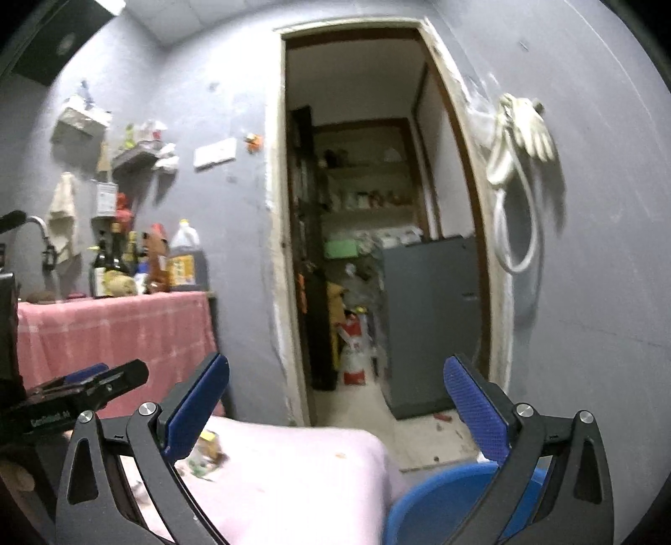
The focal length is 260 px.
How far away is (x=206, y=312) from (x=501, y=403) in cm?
79.9

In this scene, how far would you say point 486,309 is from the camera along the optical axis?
0.800 metres

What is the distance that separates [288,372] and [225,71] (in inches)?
51.24

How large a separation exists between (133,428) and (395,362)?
1.170m

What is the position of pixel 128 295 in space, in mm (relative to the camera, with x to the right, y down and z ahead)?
(-613, 47, 599)

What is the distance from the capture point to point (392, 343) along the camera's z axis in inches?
43.81

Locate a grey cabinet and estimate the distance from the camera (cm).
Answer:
(428, 319), 109.9 cm

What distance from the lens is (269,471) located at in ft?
0.881

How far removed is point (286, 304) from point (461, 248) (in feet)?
2.747

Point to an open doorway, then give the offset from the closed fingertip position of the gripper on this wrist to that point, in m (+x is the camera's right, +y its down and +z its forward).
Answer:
[378, 235], offset (0.367, -0.394, 1.913)

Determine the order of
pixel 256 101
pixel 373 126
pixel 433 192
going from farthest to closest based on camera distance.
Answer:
pixel 373 126 > pixel 433 192 > pixel 256 101

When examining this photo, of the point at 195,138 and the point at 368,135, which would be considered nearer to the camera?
the point at 195,138

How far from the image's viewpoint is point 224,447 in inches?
12.63

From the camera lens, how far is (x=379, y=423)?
115.1 centimetres

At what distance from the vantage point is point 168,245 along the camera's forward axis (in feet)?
2.681

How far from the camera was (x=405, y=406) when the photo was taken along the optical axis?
1.129m

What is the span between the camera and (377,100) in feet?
5.593

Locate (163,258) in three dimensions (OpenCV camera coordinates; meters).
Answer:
(-0.558, -0.072, 0.719)

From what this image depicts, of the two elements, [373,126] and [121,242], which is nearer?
[121,242]

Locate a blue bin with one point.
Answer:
(436, 499)

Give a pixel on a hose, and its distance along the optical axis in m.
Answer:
[534, 237], 0.590 m
